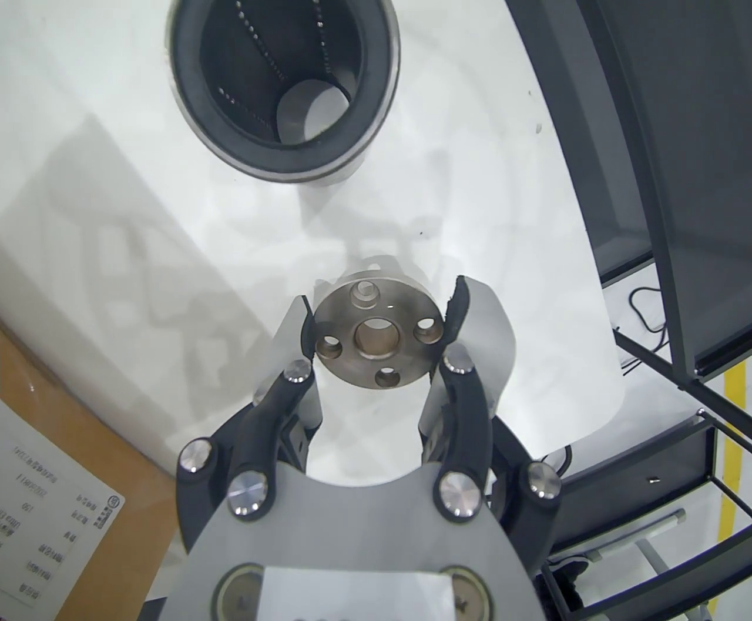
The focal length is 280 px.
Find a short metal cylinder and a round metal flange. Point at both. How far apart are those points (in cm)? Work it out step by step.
Short metal cylinder: pixel (282, 88), depth: about 11.1 cm
Round metal flange: pixel (376, 337), depth: about 12.0 cm
Gap across the image: about 11.0 cm
Depth gap = 12.0 - 11.1 = 0.9 cm
Total distance = sqrt(gap across the image^2 + depth gap^2) = sqrt(11.0^2 + 0.9^2) = 11.0 cm
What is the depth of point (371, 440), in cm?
19.3
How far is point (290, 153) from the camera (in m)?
0.06
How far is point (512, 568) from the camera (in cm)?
4.6
